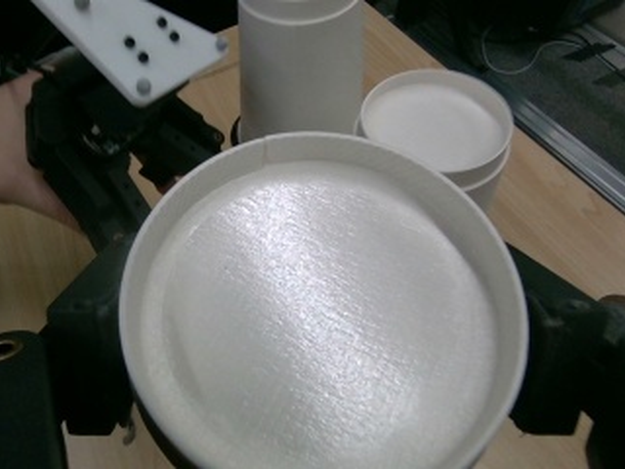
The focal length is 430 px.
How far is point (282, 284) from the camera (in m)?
0.080
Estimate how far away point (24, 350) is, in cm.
6.5
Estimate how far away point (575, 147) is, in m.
1.204
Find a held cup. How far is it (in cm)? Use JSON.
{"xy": [323, 323], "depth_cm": 7.6}
